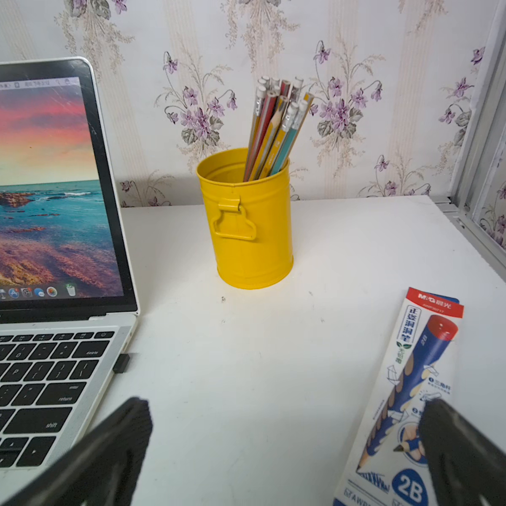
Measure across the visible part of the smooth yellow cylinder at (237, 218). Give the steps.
Physical span ~ 8.0 cm
Endpoints: (207, 220), (290, 217)
Span in pixels = sqrt((290 - 207)**2 + (220 - 217)**2) = 83 px
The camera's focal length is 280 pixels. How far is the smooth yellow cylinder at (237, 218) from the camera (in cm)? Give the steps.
Distance = focal length * physical span / span in pixels = 280 * 8.0 / 83 = 27.0 cm
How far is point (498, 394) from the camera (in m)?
0.20
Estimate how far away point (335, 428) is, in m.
0.19
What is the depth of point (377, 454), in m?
0.17
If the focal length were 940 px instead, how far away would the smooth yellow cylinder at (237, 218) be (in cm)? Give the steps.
Distance = focal length * physical span / span in pixels = 940 * 8.0 / 83 = 90.6 cm
